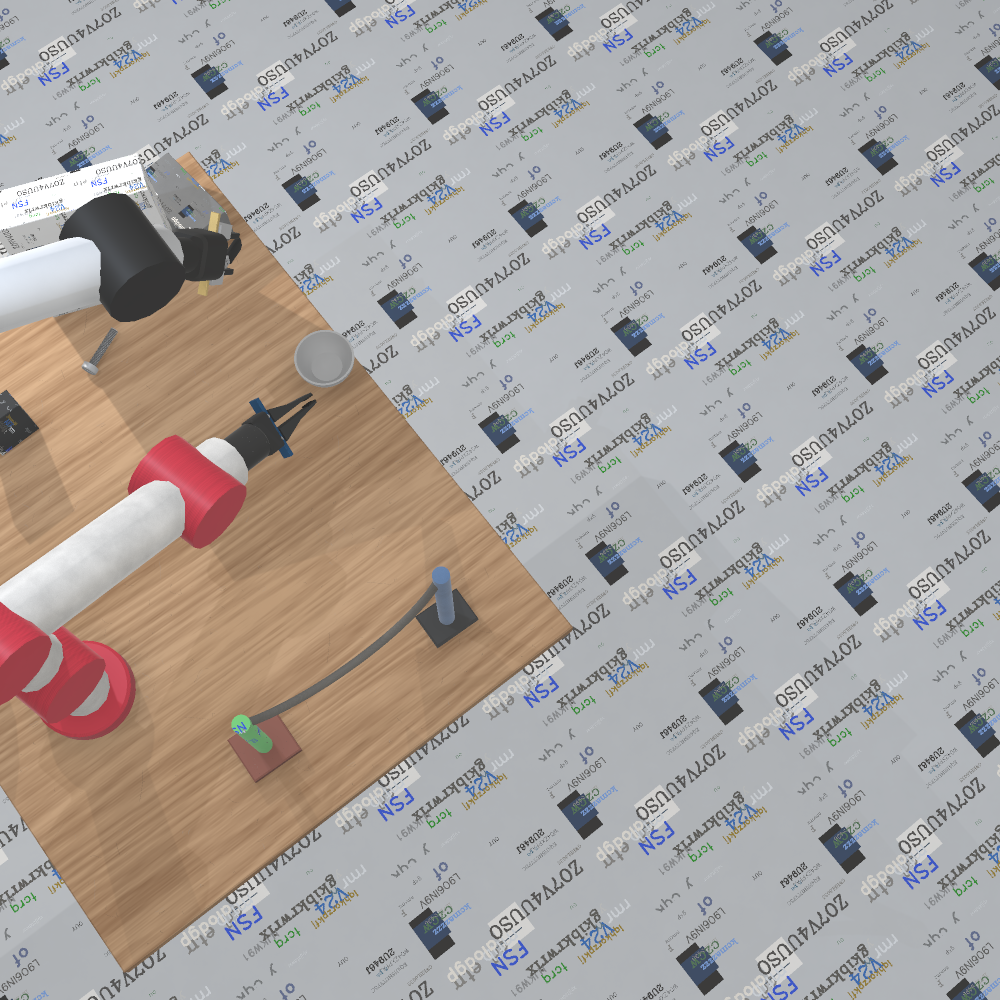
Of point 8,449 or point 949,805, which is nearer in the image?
point 8,449

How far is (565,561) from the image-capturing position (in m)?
2.905

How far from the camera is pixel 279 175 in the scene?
10.399 feet

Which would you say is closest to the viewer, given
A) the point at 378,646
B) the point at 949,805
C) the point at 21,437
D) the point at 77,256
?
the point at 77,256

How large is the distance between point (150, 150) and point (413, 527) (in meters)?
1.621

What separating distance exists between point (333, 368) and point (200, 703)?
505mm

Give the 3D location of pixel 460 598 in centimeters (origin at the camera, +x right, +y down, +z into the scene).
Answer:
(-5.3, 13.3, 191.3)

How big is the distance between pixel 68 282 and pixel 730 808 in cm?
175.8

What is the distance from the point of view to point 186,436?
1.997 m

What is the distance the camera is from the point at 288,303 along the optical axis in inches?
81.07

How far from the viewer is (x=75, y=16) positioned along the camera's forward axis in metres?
3.292

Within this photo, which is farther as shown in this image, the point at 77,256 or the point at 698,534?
the point at 698,534

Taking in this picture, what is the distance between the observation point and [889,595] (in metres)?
2.887

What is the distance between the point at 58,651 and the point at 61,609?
114 mm

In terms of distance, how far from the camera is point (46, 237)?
1853 mm

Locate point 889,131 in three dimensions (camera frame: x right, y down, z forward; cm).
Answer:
(88.1, -83.3, 321.1)

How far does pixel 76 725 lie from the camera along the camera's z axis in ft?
6.036

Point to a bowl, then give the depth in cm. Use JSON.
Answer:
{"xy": [324, 358], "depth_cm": 202.9}
